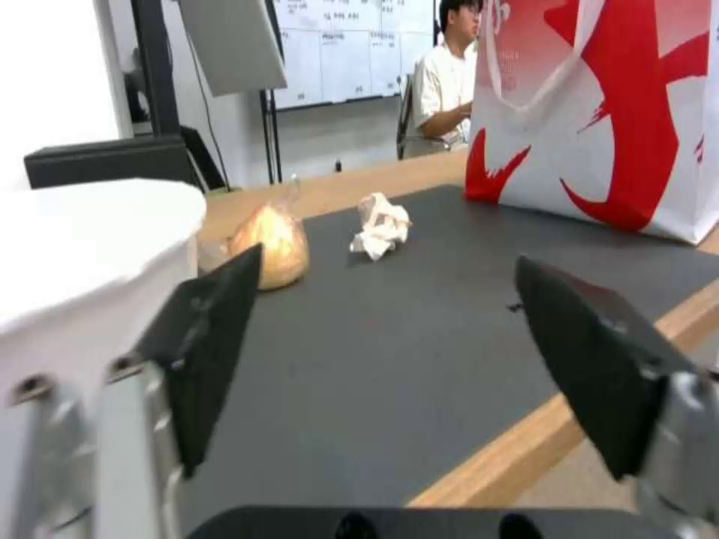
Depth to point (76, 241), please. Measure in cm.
27.7

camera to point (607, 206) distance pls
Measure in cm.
41.0

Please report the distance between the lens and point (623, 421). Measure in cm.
8.4

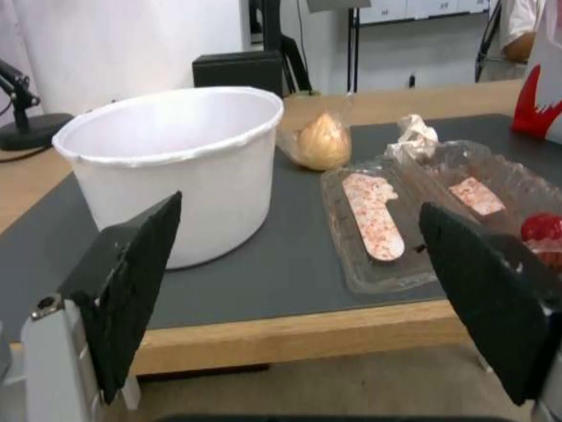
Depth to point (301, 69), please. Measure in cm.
231.2

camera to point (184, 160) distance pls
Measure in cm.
23.2

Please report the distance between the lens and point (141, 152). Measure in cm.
39.7

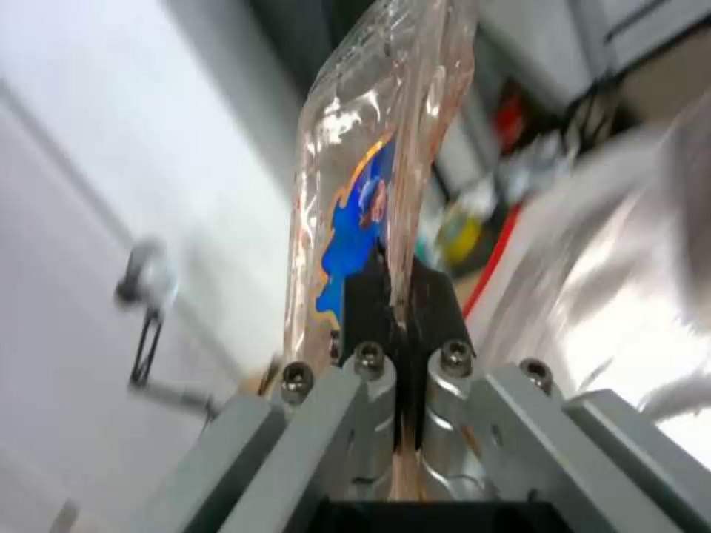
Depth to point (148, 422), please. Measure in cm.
111.0

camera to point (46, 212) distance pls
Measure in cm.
94.5

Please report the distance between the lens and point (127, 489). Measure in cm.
110.8

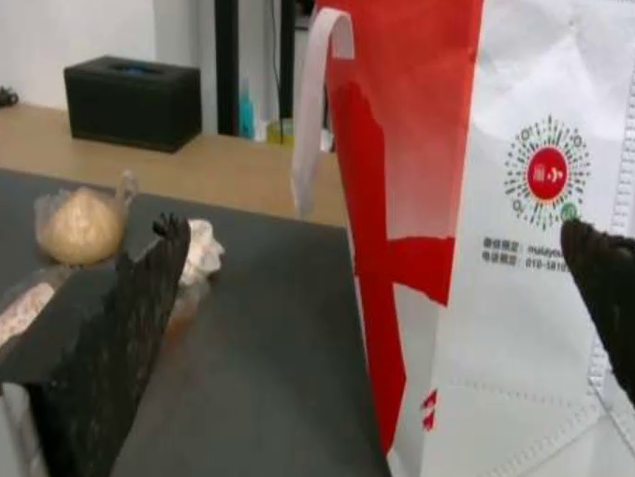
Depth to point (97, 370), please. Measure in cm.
8.2

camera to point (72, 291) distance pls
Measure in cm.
8.9

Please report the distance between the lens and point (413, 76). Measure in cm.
25.0

